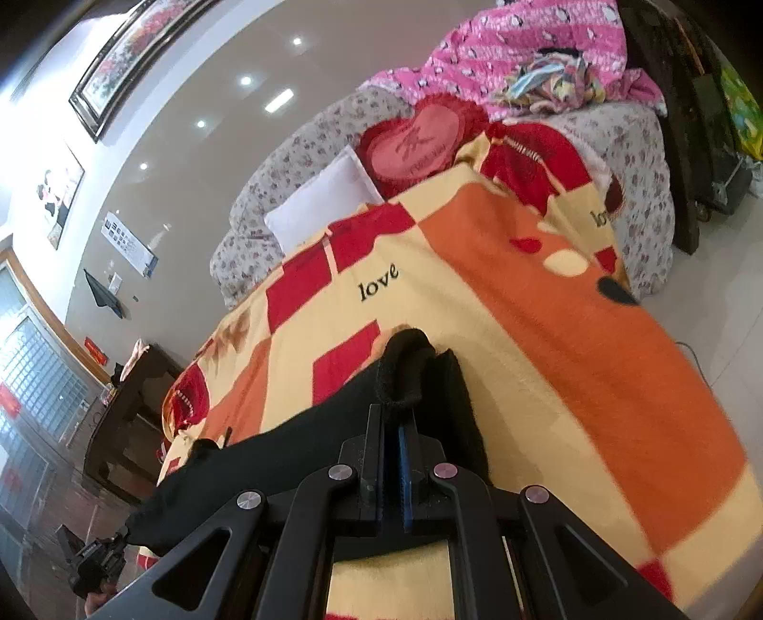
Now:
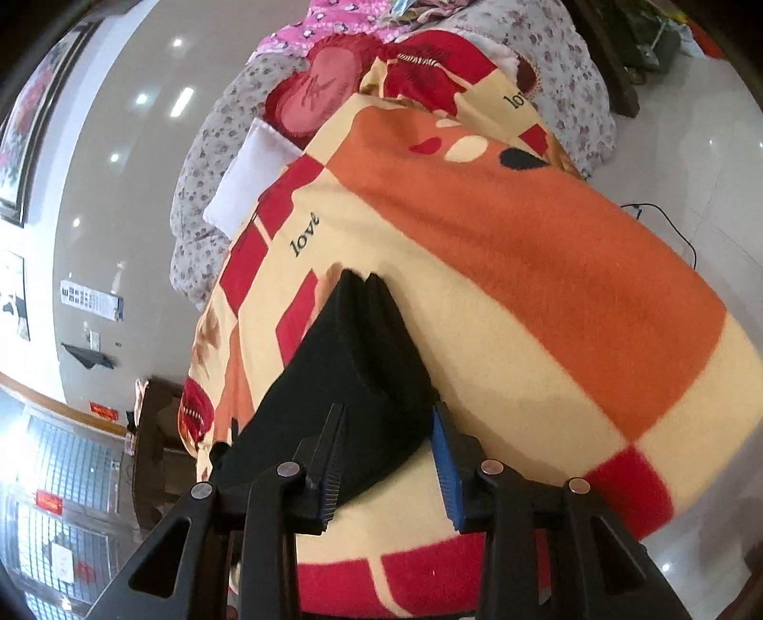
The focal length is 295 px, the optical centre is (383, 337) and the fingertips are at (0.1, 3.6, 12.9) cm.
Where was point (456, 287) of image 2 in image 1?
[539, 394]
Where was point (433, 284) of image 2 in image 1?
[516, 383]
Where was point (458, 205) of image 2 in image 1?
[557, 318]
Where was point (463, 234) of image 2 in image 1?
[560, 349]
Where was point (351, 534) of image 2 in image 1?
[349, 591]
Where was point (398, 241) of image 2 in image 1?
[489, 330]
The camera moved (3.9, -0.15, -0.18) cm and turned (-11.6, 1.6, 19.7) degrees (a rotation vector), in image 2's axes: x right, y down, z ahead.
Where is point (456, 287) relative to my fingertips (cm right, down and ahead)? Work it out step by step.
Same point in image 1: (539, 394)
Lens distortion: too large to triangulate
Depth ≈ 12.9 cm
Right of the camera ≈ 3.3 cm
Down from the camera ≈ -2.3 cm
From the fingertips = (right, down, depth) - fingertips = (3.3, -2.3, 12.9) - (0.1, 3.6, 12.9) = (3.2, -5.9, 0.0) cm
If I closed now, would that point be between the fingertips? no
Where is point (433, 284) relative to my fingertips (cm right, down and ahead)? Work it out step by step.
Same point in image 1: (516, 383)
Lens distortion: too large to triangulate
Depth ≈ 14.1 cm
Right of the camera = (x - centre x) · depth / focal length = (433 - 383) · 14.1 / 295 = 2.4 cm
Down from the camera = (y - centre y) · depth / focal length = (284 - 337) · 14.1 / 295 = -2.5 cm
From the fingertips = (right, down, depth) - fingertips = (2.4, -2.5, 14.1) - (0.1, 3.6, 12.9) = (2.3, -6.1, 1.2) cm
If I closed now, would that point be between the fingertips? no
